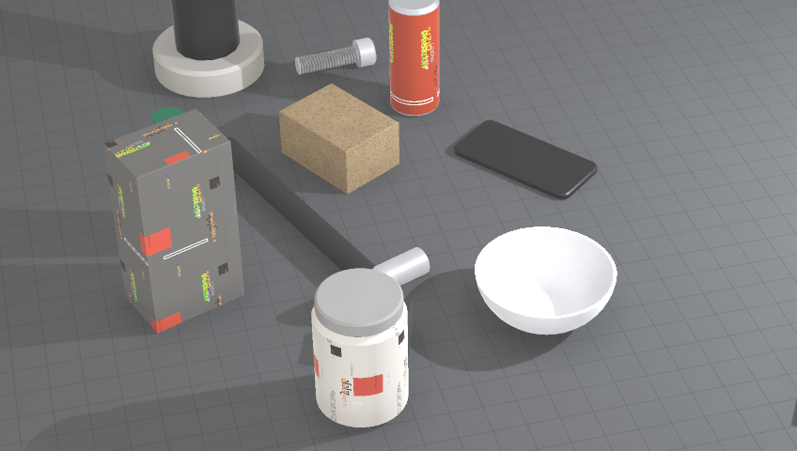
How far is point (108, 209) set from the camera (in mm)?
1697

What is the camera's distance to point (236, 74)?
1838 millimetres

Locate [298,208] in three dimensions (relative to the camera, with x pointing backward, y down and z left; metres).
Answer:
(-1.654, -0.017, 0.098)

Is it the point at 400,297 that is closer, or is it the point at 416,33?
the point at 400,297

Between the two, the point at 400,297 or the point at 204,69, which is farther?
the point at 204,69

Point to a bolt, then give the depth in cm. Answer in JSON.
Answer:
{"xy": [339, 57], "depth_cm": 187.4}

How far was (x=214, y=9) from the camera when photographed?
1809 millimetres

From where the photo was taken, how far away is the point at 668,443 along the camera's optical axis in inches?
56.48

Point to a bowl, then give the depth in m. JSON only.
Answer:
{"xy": [545, 279], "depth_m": 1.594}

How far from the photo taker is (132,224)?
1494 mm

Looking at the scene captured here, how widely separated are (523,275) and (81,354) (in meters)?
0.415

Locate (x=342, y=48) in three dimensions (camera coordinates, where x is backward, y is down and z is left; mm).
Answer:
(-1882, -197, 62)

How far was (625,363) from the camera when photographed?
151.3cm

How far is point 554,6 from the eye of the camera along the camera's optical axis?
1.991 m

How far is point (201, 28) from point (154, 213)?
0.402 metres

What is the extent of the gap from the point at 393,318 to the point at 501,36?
2.088 ft

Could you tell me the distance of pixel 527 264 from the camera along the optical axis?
62.81 inches

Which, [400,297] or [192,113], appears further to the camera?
[192,113]

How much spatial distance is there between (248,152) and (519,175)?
278 millimetres
